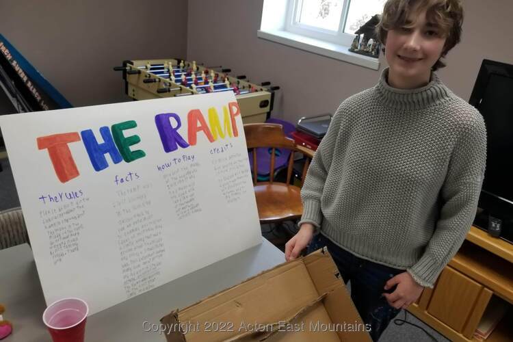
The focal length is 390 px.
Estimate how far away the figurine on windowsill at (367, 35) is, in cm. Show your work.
Opposite edges: (375, 14), (375, 57)
Real size ≈ 27.1 cm
Apparent size = 57 - 14 = 43 px
Distance from the camera = focal length × real size / apparent size = 390 × 27.1 / 43 = 245.8 cm
